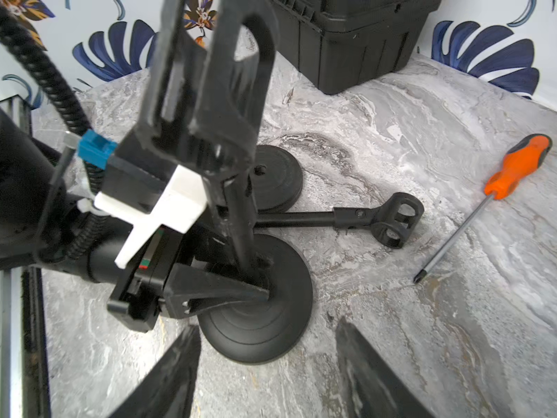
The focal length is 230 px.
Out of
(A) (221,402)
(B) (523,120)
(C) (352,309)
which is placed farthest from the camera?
(B) (523,120)

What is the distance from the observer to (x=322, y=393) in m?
0.194

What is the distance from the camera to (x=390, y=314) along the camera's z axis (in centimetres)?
22.5

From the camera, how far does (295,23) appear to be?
40.3cm

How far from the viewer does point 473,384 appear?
19.6 centimetres

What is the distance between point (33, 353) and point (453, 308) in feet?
1.315

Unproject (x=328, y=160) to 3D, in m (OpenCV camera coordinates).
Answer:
(0.070, -0.065, 0.336)

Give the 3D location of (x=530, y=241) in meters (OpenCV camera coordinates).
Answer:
(0.271, 0.033, 0.262)

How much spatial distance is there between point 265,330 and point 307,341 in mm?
40

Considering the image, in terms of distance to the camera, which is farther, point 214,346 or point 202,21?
point 202,21

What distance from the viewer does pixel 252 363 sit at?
20.2 cm

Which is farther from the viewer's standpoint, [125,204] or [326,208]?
[326,208]

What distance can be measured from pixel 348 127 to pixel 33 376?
456 millimetres

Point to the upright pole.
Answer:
[238,217]

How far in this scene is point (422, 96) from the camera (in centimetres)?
41.2

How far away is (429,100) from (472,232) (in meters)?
0.242

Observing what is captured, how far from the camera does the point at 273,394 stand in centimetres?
19.4

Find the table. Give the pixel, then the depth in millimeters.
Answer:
[417, 326], 219 millimeters

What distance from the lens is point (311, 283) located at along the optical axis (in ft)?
0.766
